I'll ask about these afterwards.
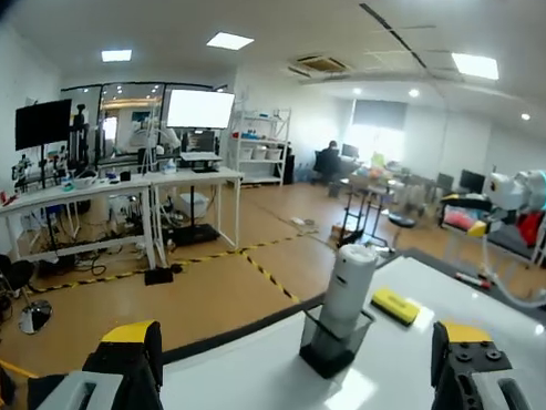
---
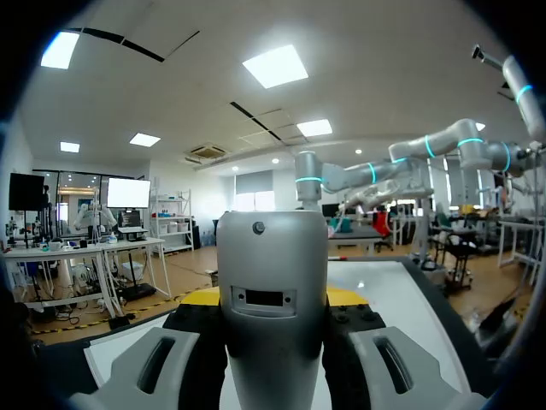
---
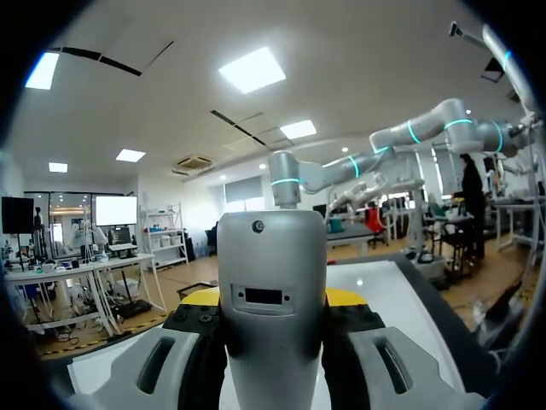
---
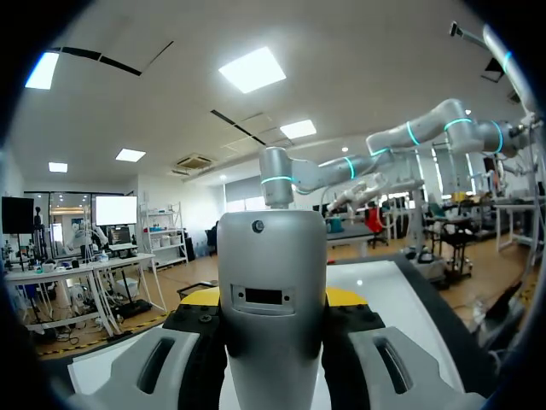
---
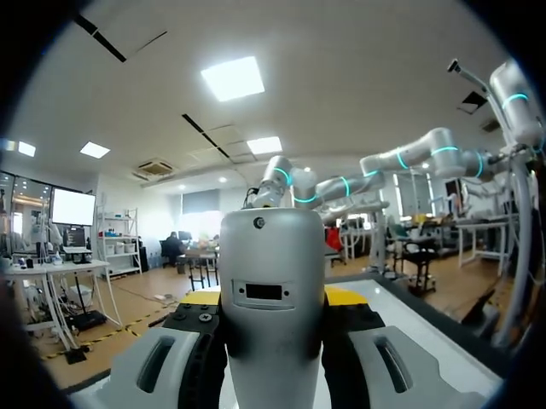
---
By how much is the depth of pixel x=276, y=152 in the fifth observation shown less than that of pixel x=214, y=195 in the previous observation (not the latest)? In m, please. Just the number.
2.28
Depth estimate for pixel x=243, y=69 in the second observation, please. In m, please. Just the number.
1.67
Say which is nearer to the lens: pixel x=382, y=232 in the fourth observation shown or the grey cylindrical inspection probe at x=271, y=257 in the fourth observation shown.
grey cylindrical inspection probe at x=271, y=257 in the fourth observation shown
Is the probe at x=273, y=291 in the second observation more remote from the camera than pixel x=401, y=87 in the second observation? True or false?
false
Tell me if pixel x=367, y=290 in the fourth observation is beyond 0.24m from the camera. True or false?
true
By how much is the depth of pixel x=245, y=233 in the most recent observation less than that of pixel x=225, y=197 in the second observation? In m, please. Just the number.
6.03
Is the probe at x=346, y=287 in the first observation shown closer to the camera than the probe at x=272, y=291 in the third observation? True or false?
false
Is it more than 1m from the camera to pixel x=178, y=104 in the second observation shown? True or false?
true
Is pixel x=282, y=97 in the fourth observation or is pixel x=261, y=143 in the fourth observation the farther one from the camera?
pixel x=261, y=143 in the fourth observation
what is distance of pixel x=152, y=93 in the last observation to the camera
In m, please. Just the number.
1.42
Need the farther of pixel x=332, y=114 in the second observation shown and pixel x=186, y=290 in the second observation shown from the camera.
pixel x=332, y=114 in the second observation shown
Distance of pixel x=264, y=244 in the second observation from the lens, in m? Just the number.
0.07
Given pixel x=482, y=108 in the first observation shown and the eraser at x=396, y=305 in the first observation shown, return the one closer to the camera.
eraser at x=396, y=305 in the first observation shown
